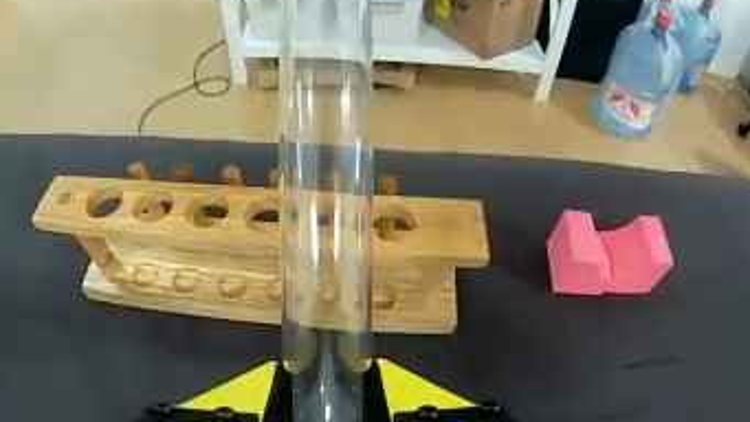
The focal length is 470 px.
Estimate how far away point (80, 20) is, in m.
2.168
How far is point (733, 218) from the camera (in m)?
0.322
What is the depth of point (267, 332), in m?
0.271
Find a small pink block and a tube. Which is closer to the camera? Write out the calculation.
Small pink block: at (597, 262), depth ≈ 25.9 cm
Tube: at (328, 64), depth ≈ 11.2 cm
Comparison: 11.2 < 25.9
Closer to the camera: tube
